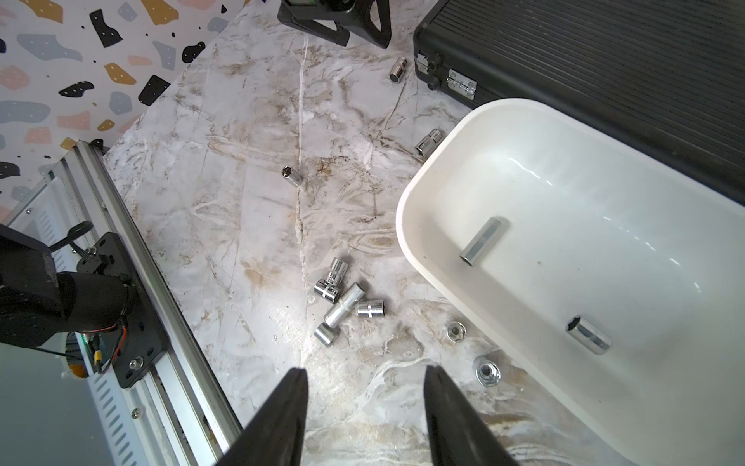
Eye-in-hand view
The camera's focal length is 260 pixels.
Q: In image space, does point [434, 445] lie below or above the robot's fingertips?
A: below
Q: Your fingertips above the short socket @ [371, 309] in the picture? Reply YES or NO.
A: NO
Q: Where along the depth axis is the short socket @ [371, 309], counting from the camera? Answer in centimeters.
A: approximately 25.5 cm
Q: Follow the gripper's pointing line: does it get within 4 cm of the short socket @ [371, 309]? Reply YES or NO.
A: NO
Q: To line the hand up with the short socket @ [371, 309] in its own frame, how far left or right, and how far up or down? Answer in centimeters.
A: right by 0.2 cm, down by 9.0 cm
